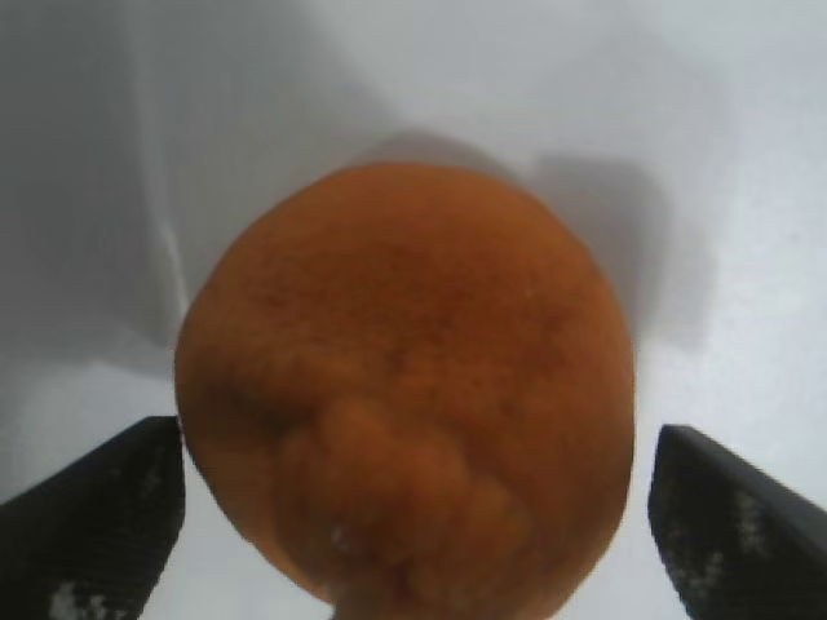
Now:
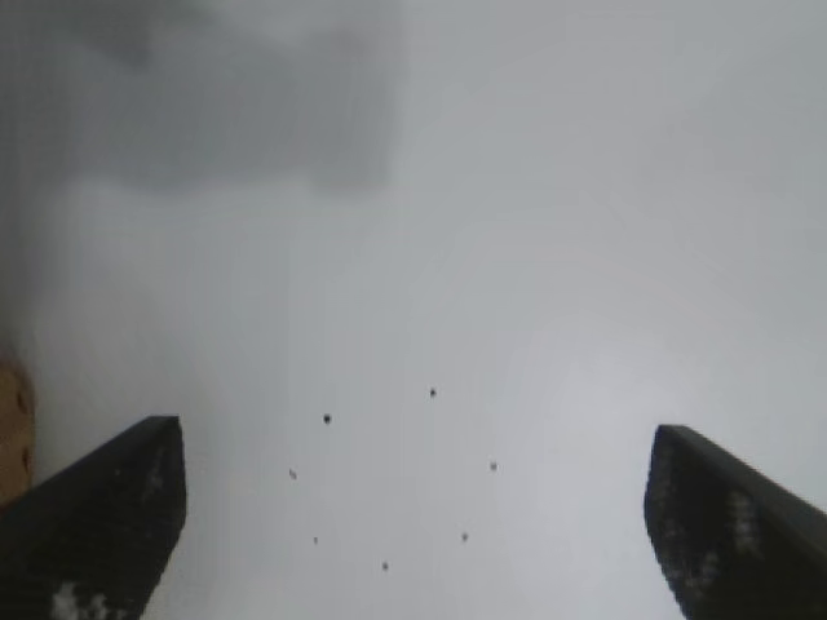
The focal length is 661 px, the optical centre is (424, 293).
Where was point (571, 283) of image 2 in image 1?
out of view
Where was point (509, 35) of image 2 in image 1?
out of view
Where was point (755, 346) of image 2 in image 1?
out of view
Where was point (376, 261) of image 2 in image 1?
out of view
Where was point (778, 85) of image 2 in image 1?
out of view
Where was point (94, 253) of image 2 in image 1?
out of view
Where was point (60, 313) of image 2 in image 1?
out of view
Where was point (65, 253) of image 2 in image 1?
out of view
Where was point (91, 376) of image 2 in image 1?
out of view
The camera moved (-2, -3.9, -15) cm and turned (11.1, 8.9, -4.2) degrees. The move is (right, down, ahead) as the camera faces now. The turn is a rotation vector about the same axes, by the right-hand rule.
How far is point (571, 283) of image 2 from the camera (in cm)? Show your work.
Same point in image 1: out of view, so can't triangulate
Depth by eye: about 27.6 cm
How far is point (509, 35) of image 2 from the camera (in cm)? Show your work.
Same point in image 1: out of view, so can't triangulate
Depth by eye: about 25.8 cm
